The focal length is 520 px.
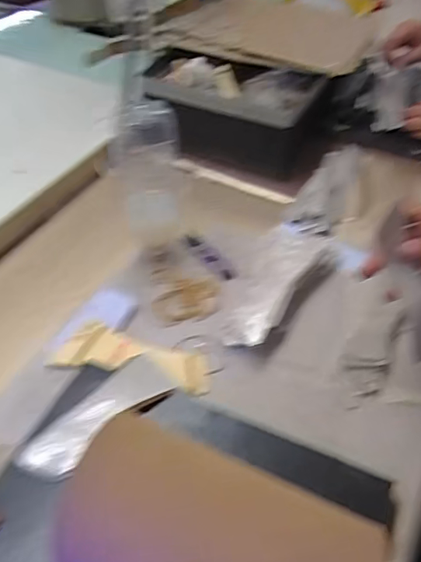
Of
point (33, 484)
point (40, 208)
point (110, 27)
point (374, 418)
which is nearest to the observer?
point (33, 484)

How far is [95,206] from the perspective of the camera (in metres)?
0.74

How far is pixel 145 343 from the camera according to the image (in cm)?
55.9

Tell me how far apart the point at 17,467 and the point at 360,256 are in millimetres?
449

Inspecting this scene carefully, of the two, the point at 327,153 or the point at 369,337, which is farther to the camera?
the point at 327,153

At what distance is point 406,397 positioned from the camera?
516mm

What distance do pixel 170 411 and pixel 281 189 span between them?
0.41m

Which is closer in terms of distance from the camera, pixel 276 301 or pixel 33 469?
pixel 33 469

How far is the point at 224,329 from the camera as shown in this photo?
1.879 feet

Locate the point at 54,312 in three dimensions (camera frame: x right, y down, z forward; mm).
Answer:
(-183, 36, 616)

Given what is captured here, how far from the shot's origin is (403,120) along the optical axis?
2.651 ft

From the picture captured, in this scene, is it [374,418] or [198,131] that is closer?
[374,418]

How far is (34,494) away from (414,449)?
338 millimetres

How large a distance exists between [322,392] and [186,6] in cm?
95.3

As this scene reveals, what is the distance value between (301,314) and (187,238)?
186 mm

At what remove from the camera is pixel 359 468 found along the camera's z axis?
450 millimetres

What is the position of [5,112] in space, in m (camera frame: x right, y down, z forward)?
(-0.345, -0.284, 0.869)

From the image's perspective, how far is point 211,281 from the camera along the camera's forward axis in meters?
0.63

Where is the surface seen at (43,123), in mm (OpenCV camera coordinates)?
(-286, -269, 882)

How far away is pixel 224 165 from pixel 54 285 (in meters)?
0.32

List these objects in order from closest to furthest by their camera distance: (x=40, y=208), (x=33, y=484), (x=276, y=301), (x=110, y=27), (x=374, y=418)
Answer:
(x=33, y=484) → (x=374, y=418) → (x=276, y=301) → (x=40, y=208) → (x=110, y=27)

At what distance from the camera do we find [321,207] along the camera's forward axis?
0.70m

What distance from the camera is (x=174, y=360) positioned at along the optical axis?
543mm
